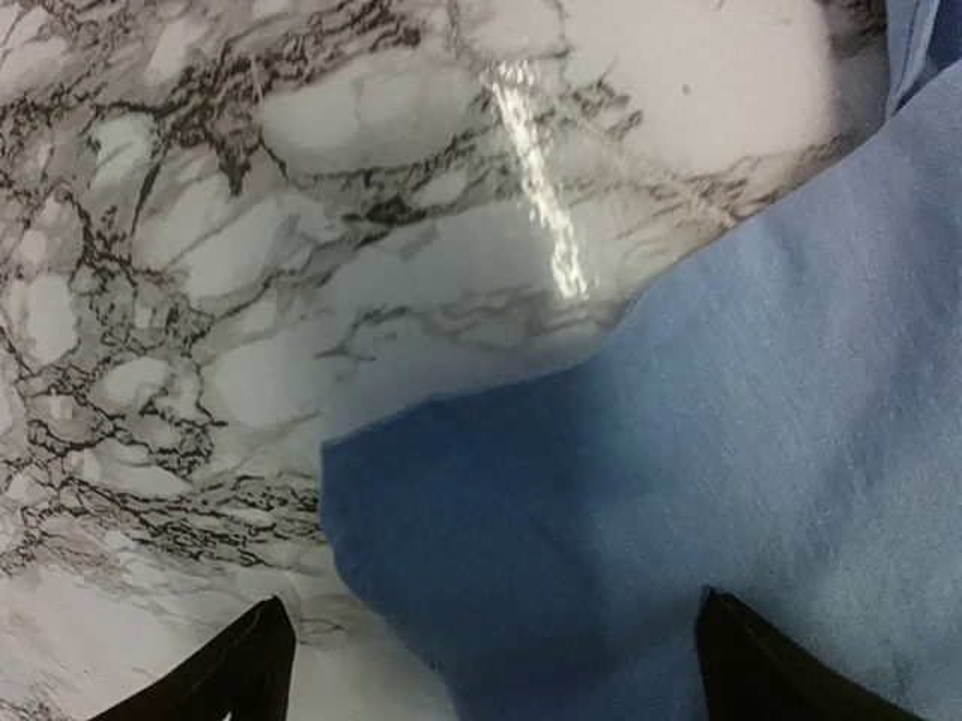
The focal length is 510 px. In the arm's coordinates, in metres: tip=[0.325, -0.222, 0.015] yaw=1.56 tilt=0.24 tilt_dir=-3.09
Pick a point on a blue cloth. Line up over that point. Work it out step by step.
Blue cloth: pixel (756, 443)
Spot straight below the gripper: (495, 631)
Error right in the image ≈ 0.047 m
Error up in the image ≈ 0.041 m
Image right, in the arm's axes = (cos(yaw), sin(yaw)) = (cos(1.56), sin(1.56)) = (0.011, 1.000)
Image up, in the arm's axes = (-sin(yaw), cos(yaw)) = (-1.000, 0.011)
Move = error right * image right + error up * image up = 0.047 * (0.011, 1.000) + 0.041 * (-1.000, 0.011) = (-0.040, 0.047) m
Target = tip + move = (0.325, -0.222) + (-0.040, 0.047) = (0.285, -0.175) m
Length of the move = sqrt((-0.040)^2 + 0.047^2) = 0.062 m
Already lined up (within 0.02 m)? 0.062 >= 0.02, so no
